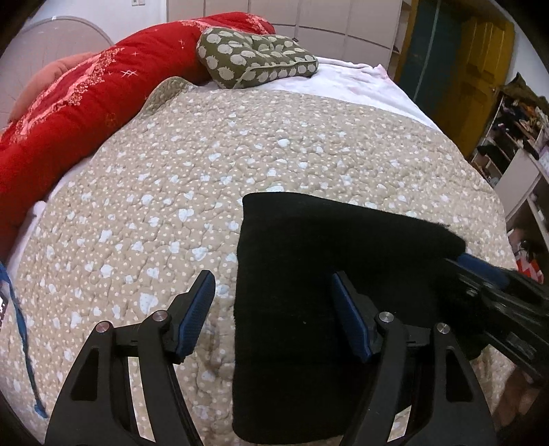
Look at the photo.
What's the camera's distance to the surface at (333, 191), in mm? Just the number.
230
Estimate depth: the surface at (436, 121). I need it in mm. Just the number.
2080
For this photo, is the surface at (282, 205) or the surface at (390, 104) closer to the camera?
surface at (282, 205)
For this image, determine the depth of the surface at (195, 219). I need it in mm. Just the number.
195
